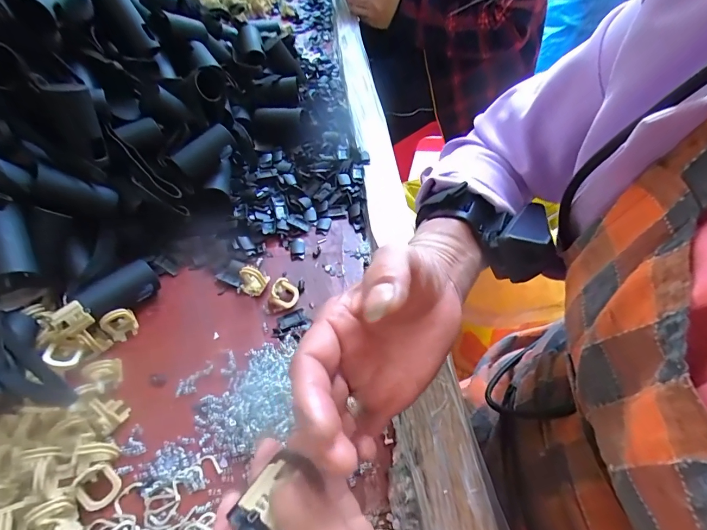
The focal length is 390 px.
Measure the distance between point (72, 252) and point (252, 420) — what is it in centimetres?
20.7

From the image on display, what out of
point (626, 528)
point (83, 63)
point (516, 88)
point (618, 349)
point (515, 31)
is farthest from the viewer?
point (515, 31)

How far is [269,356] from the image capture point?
300 millimetres

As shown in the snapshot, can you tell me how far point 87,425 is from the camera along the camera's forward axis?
26.5 cm

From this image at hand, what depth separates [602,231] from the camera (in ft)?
0.64

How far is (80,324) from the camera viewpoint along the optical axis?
28.5 cm

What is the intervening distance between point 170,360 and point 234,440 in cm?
8.8

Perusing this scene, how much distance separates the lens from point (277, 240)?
0.38 m

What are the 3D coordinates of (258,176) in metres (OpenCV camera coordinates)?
(-0.104, -0.097, 0.425)

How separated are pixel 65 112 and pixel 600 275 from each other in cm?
38.3

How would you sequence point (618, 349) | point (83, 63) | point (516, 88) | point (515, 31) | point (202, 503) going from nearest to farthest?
point (618, 349) < point (202, 503) < point (516, 88) < point (83, 63) < point (515, 31)

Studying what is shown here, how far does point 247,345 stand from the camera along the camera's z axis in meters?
0.31

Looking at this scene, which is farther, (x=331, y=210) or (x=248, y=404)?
(x=331, y=210)

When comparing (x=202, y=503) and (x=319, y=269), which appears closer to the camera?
(x=202, y=503)

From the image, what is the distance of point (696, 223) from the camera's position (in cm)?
14.1

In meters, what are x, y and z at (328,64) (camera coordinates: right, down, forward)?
(-0.042, -0.329, 0.636)

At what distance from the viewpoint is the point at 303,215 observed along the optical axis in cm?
40.3

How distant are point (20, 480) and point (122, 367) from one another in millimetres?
83

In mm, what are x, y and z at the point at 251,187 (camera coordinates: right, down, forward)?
(-109, -83, 414)

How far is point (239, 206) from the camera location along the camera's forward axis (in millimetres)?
402

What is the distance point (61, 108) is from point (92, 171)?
0.05m

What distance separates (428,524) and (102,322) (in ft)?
0.89
